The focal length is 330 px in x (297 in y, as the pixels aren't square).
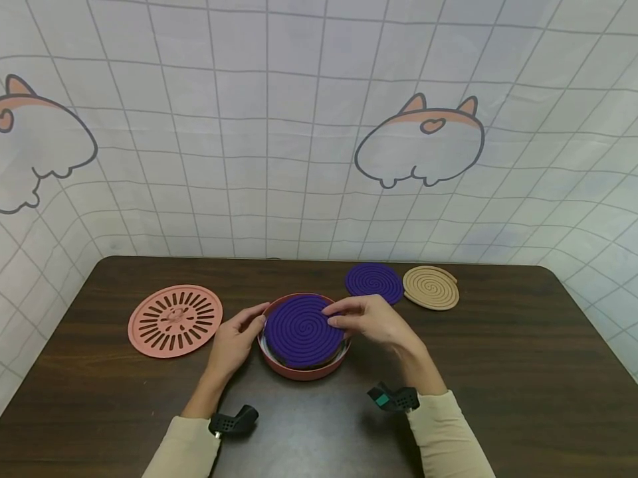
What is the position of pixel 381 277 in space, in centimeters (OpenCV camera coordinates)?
(13.4, 9.2, 71.1)

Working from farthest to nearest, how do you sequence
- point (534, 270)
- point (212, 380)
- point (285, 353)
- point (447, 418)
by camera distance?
point (534, 270), point (285, 353), point (212, 380), point (447, 418)

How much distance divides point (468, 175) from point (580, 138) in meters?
0.166

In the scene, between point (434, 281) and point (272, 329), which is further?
point (434, 281)

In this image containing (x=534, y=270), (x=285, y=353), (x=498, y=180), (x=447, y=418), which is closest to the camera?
(x=447, y=418)

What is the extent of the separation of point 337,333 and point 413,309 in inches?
8.38

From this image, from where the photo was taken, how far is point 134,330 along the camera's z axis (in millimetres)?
578

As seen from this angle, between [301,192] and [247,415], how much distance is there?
395 mm

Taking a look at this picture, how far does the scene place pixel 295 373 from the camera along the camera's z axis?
52.4 centimetres

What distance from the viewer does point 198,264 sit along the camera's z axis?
71.6 cm

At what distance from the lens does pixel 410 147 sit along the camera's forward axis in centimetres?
52.8

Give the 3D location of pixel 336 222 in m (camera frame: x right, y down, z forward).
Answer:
(0.034, -0.038, 0.654)

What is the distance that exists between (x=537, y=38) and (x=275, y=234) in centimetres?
51.9

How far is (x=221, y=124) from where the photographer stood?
487mm

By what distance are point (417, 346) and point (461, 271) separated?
353 mm

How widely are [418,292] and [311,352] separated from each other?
290 mm

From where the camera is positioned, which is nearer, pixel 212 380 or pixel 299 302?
pixel 212 380

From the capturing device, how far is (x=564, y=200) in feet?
2.057

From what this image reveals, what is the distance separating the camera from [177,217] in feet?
2.095

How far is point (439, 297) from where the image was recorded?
0.682 meters

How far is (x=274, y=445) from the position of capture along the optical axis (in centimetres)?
46.6

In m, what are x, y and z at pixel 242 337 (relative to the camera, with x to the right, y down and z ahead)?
(-0.120, 0.171, 0.513)

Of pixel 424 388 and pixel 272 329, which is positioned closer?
pixel 424 388
